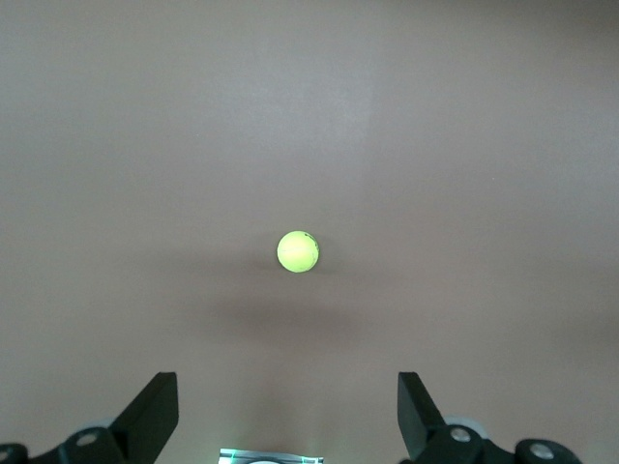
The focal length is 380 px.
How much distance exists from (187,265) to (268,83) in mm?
323

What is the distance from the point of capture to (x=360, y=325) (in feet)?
2.160

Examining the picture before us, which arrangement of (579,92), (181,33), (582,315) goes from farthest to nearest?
1. (582,315)
2. (579,92)
3. (181,33)

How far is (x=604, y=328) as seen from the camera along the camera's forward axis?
677 mm

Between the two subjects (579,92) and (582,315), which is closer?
(579,92)

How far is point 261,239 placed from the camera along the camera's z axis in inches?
24.62

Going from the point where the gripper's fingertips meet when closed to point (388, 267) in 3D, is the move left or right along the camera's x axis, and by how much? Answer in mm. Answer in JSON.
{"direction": "right", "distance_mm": 140}

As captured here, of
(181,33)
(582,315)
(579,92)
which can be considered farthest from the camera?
(582,315)

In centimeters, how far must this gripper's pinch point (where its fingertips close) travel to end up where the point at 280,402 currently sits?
56.9

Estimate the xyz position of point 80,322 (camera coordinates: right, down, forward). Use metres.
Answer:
(-0.398, 0.148, 0.638)

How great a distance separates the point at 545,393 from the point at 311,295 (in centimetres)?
48.0

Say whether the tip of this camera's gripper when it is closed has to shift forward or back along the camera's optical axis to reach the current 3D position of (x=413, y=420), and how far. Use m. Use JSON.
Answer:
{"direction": "back", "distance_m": 0.039}

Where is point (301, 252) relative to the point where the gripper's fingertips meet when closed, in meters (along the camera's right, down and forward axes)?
(-0.007, -0.037, 0.418)

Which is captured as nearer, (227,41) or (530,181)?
(227,41)

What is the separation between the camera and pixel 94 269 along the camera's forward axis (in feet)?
2.045

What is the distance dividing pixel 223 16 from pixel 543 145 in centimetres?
55.0

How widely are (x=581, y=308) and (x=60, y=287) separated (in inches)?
35.91

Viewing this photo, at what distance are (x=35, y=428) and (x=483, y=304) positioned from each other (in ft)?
2.728

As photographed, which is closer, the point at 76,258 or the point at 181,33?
the point at 181,33

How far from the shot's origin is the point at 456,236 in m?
0.637

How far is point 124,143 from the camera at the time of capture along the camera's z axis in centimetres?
59.0

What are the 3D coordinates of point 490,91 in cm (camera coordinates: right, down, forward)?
(28.6, -23.3, 59.7)

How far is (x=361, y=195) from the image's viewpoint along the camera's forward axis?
0.619m

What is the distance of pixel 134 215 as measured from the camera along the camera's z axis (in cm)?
61.1

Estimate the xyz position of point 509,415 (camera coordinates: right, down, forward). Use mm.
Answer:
(371, 338, 700)

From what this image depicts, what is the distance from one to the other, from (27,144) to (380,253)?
59.3 cm

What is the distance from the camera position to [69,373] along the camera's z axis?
2.145 feet
